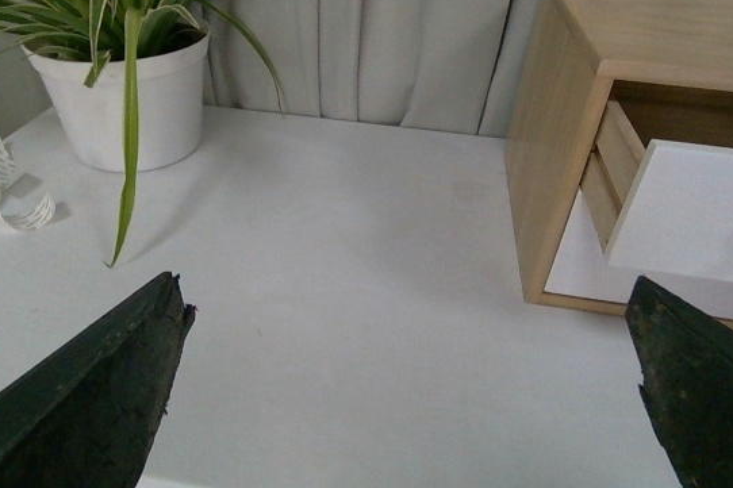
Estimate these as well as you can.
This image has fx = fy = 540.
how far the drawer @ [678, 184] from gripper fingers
230mm

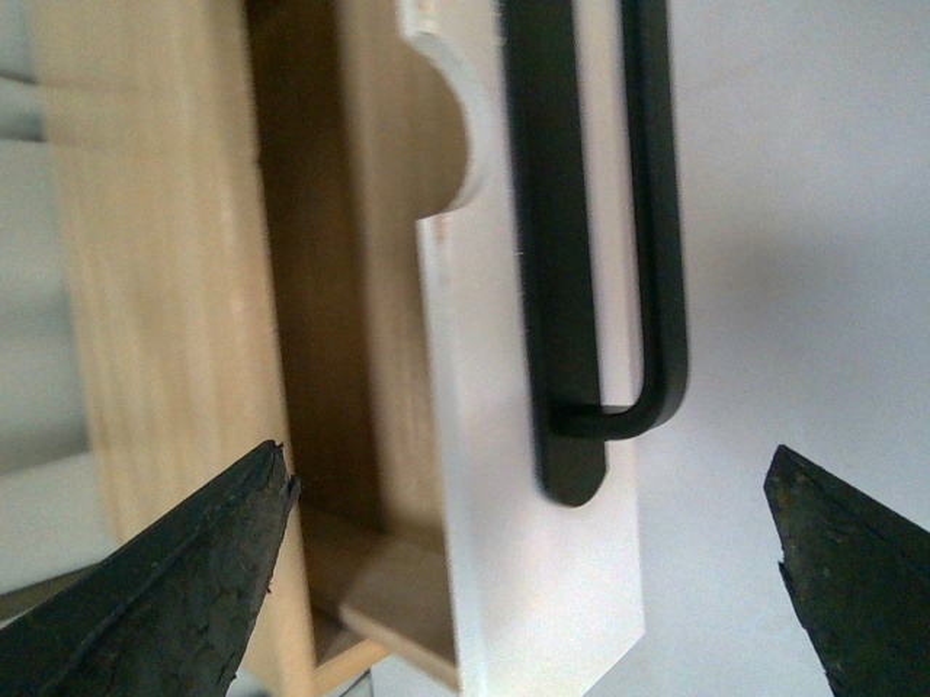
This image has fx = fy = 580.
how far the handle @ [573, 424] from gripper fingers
46mm

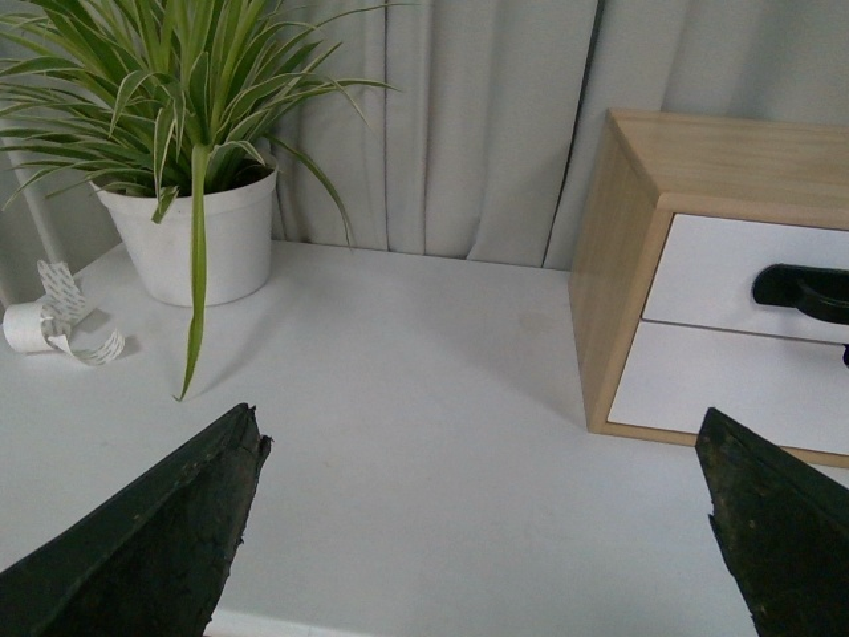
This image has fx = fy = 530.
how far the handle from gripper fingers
319mm

